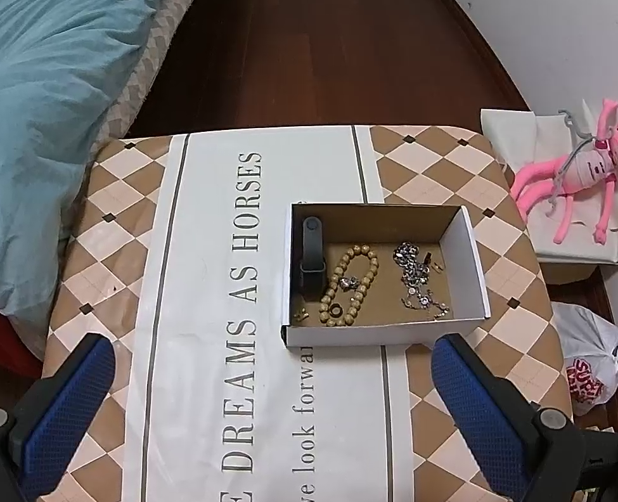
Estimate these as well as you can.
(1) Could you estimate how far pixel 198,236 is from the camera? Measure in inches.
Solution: It's 16.6in away.
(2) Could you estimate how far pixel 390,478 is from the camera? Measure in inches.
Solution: It's 12.1in away.
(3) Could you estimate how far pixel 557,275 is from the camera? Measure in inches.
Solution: It's 30.7in away.
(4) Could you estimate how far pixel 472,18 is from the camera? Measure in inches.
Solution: It's 54.6in away.
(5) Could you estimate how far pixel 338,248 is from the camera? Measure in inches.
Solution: It's 16.5in away.
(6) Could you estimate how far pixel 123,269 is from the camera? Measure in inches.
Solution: It's 15.6in away.
